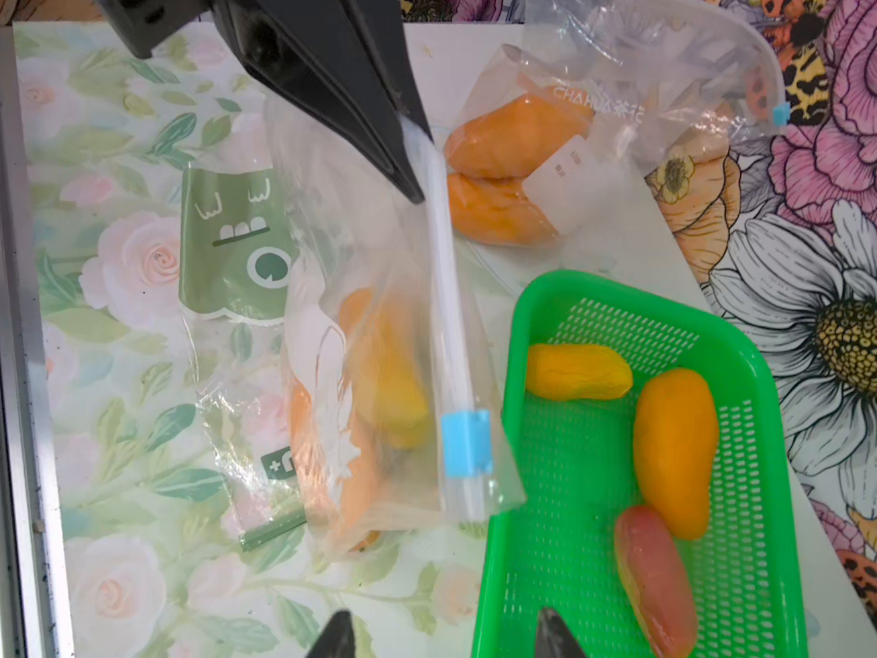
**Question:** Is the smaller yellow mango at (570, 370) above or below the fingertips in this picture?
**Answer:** Above.

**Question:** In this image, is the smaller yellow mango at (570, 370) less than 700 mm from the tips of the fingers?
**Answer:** Yes.

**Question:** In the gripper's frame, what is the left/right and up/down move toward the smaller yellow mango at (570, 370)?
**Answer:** 118 mm right; 105 mm down.

